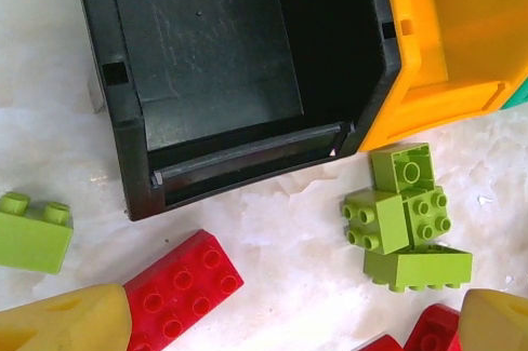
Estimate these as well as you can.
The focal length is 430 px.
Based on this photo, does the lime brick @ [20, 235] appear right of the end effector? True or false? -> False.
Hey, is the red brick @ [180, 297] off to the right of your fingertips? True or false? -> False.
can you tell me if the red brick @ [180, 297] is down or up from the lime brick @ [20, 235] in the picture? -> Down.
